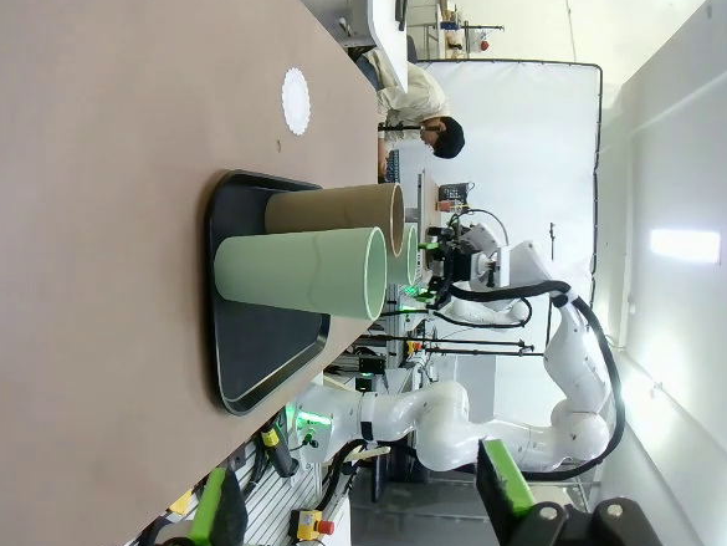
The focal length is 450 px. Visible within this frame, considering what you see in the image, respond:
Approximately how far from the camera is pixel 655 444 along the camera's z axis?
8.826ft

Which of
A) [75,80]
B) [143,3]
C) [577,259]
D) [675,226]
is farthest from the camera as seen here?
[577,259]

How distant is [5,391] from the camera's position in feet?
0.63

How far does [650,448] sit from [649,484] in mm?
281

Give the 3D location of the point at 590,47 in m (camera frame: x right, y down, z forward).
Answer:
(2.146, -2.159, 3.547)

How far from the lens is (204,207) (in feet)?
1.33

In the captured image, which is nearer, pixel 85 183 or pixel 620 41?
pixel 85 183

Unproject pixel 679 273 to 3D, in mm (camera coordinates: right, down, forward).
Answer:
(2242, -23, 2667)

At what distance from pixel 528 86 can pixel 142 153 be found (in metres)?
3.39

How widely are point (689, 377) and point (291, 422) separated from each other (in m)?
2.79

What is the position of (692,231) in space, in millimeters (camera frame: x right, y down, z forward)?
(2229, -303, 2486)

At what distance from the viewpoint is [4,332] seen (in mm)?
195

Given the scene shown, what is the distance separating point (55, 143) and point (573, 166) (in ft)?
11.41

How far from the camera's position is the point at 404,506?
10.529 feet

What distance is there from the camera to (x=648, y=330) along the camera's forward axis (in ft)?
10.13

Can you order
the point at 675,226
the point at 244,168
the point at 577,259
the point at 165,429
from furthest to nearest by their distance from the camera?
1. the point at 577,259
2. the point at 675,226
3. the point at 244,168
4. the point at 165,429

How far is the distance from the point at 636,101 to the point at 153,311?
13.799ft

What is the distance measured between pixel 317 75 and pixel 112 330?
533 millimetres

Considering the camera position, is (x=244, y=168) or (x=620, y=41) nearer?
(x=244, y=168)

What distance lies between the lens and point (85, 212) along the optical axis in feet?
0.84

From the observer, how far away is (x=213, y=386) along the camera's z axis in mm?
433

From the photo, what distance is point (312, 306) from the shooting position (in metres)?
0.39

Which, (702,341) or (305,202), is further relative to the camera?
(702,341)
